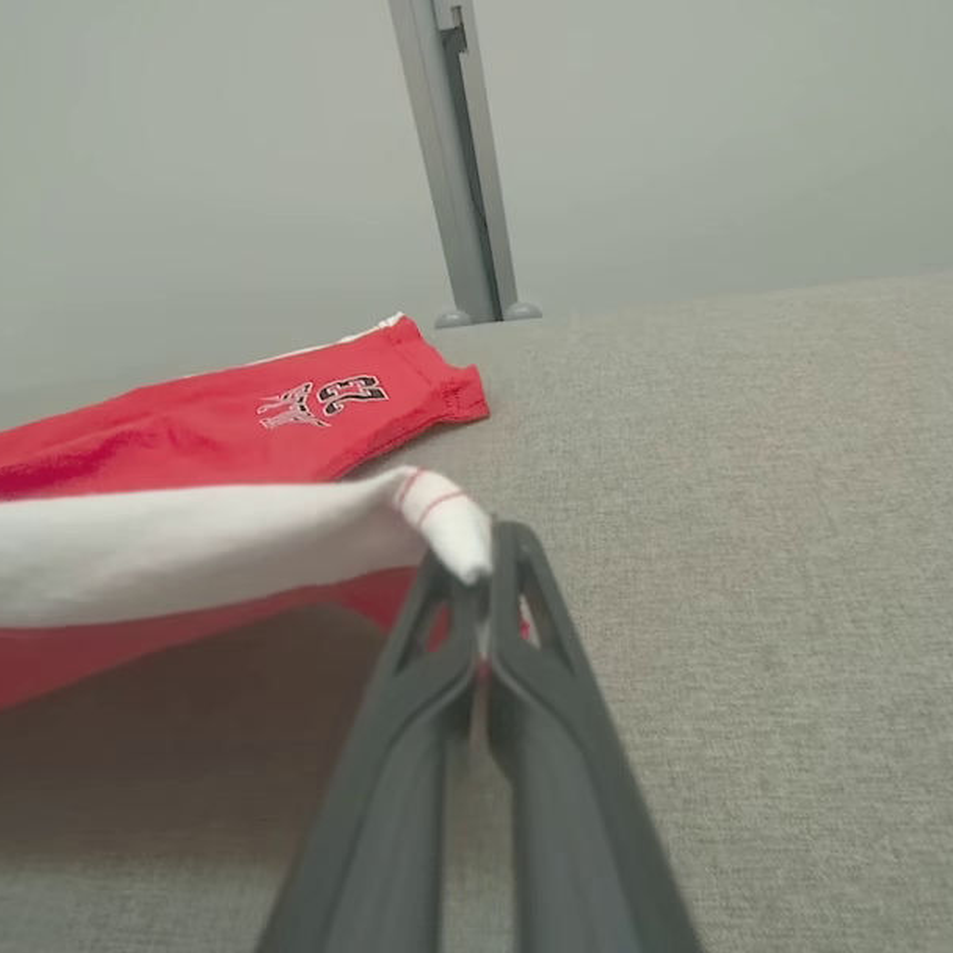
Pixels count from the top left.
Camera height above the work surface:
17.7 cm.
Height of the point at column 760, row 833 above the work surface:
0.0 cm.
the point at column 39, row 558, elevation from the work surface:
11.1 cm.
